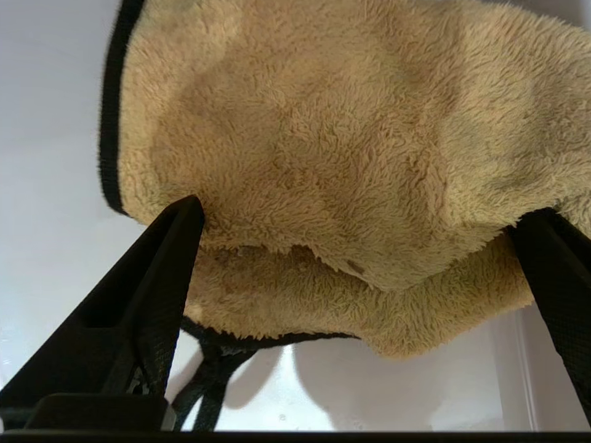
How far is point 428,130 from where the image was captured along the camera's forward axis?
11.2 cm

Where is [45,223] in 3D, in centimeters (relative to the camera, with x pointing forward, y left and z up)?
(17.0, 10.3, -0.1)

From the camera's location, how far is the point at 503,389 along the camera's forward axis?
16.4 cm

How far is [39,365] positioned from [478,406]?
164mm

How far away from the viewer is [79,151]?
0.167m

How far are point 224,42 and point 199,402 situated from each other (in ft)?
0.464

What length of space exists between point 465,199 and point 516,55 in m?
0.042

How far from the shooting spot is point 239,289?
14.0 cm

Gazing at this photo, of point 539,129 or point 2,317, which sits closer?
point 539,129

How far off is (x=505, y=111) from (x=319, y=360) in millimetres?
119

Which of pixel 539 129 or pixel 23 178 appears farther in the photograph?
pixel 23 178

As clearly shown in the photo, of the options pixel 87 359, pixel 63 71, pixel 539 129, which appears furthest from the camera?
pixel 63 71

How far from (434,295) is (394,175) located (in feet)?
0.128

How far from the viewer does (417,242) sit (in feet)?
0.370

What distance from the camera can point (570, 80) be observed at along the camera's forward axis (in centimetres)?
10.2

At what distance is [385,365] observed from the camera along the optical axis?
0.548ft

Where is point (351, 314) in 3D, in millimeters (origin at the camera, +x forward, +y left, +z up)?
(123, -18, -29)

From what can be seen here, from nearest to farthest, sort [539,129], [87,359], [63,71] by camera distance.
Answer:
[87,359]
[539,129]
[63,71]

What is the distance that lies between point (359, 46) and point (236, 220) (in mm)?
65

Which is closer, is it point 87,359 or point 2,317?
point 87,359

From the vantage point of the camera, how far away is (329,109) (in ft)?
0.393

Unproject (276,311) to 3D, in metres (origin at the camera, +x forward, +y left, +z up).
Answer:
(0.135, 0.006, -0.030)

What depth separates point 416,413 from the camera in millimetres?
167
